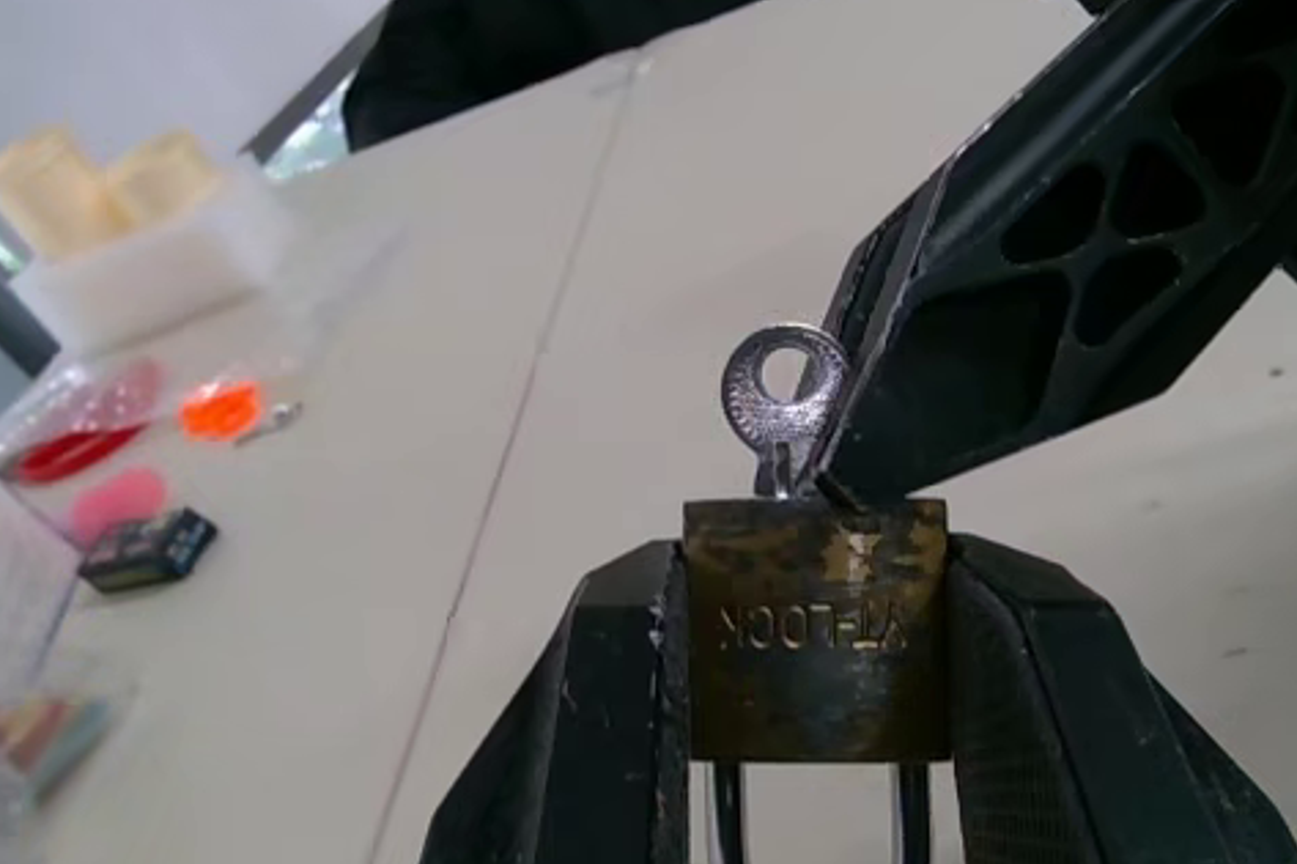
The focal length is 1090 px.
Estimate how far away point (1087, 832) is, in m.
0.06
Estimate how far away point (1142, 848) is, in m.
0.06
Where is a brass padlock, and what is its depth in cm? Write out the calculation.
Location: (815, 596)
Edge pixels: (813, 501), (820, 762)
Apparent span = sqrt((820 - 813)^2 + (762 - 501)^2) = 261 px
Actual span ≈ 2.3 cm
Distance from the camera = focal length * actual span / apparent span = 1090 * 2.3 / 261 = 9.6 cm
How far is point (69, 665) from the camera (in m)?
0.39
